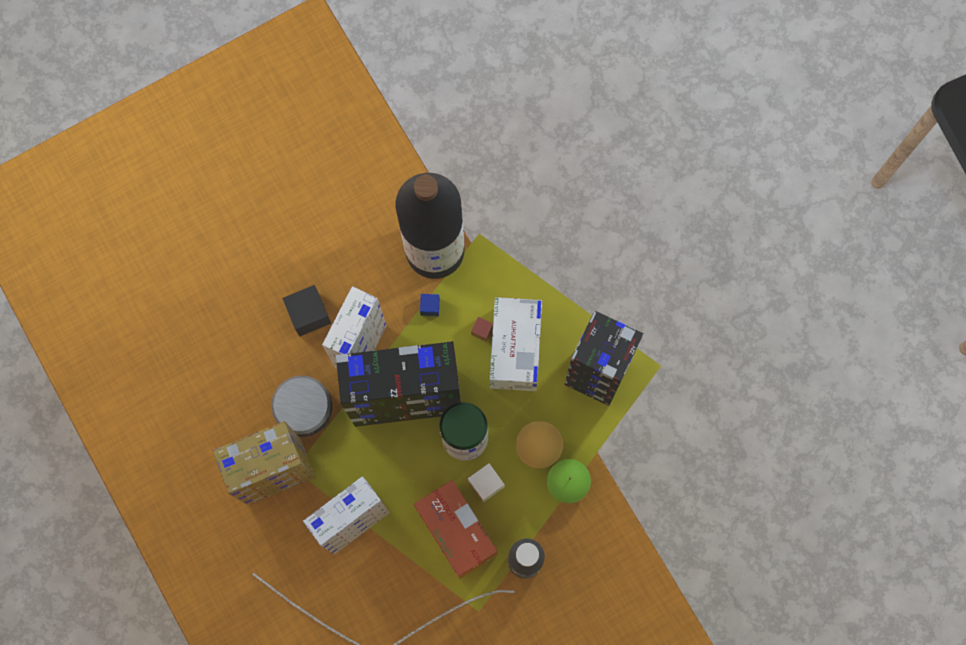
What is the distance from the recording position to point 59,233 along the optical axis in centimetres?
221.2

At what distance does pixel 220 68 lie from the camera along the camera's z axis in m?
2.266

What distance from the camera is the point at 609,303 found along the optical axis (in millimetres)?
2980

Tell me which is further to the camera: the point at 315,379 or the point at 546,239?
the point at 546,239

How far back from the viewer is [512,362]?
2.092m

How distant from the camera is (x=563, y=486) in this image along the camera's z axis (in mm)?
2069

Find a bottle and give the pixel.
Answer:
[431, 224]

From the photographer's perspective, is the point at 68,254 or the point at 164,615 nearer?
the point at 68,254

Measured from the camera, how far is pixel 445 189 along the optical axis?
1943mm

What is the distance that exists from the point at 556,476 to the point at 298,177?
1.957ft

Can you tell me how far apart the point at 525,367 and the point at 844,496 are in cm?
106.7

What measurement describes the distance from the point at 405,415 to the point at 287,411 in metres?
0.170

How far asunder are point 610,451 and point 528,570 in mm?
958

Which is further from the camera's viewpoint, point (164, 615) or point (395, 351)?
point (164, 615)

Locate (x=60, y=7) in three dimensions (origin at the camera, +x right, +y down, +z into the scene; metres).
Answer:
(-0.891, -0.663, 3.127)

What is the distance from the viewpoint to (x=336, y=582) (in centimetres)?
209.7

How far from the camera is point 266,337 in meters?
2.175

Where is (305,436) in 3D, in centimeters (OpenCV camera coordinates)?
(-25.6, 16.3, 213.2)
